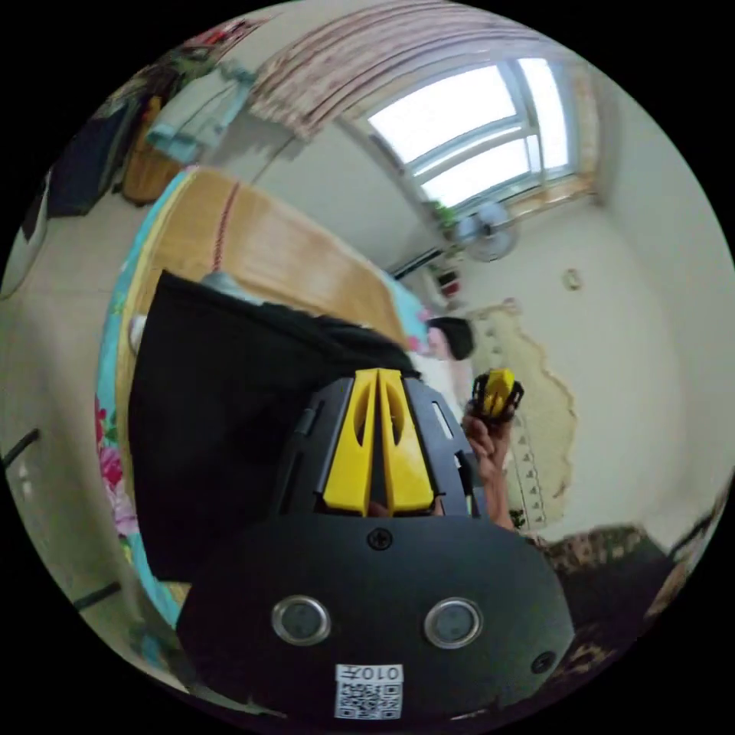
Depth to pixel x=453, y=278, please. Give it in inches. Estimated at 101.1 inches.
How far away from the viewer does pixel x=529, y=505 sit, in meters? Pixel x=529, y=505 sits about 1.798 meters away.
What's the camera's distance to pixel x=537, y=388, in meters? It's about 1.904 meters away.
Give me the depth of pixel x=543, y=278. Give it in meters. It's roughly 1.946 meters from the lens.
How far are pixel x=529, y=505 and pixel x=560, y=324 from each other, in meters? About 2.128 meters apart.
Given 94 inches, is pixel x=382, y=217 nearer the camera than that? Yep
